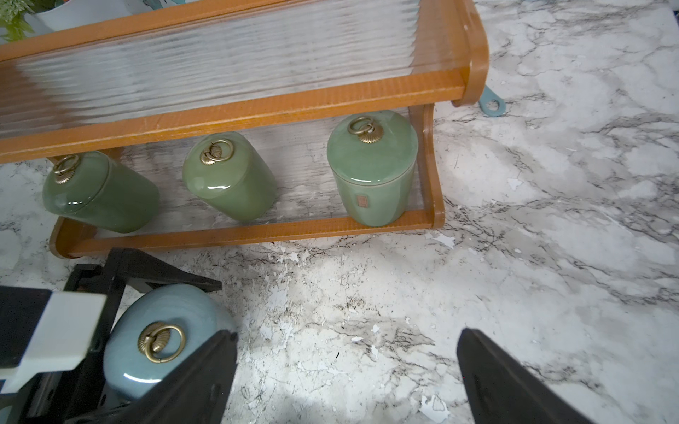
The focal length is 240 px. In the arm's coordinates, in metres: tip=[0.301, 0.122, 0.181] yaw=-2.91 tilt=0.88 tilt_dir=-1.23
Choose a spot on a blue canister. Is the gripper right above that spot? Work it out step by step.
Blue canister: pixel (168, 323)
Spot straight below the gripper: (362, 330)
Offset right in the image ~ -0.152 m
Offset up in the image ~ 0.005 m
Image right, in the arm's axes = (cos(yaw), sin(yaw)) = (cos(-2.91), sin(-2.91)) = (-0.973, -0.230)
Image up, in the arm's axes = (-sin(yaw), cos(yaw)) = (0.230, -0.973)
Move = offset right * image right + offset up * image up = -0.152 * (-0.973, -0.230) + 0.005 * (0.230, -0.973) = (0.149, 0.030) m
Target = tip + move = (0.301, 0.122) + (0.149, 0.030) = (0.450, 0.152) m
Length of the move = sqrt(0.149**2 + 0.030**2) = 0.152 m
Lined up (within 0.02 m)? 0.152 >= 0.02, so no
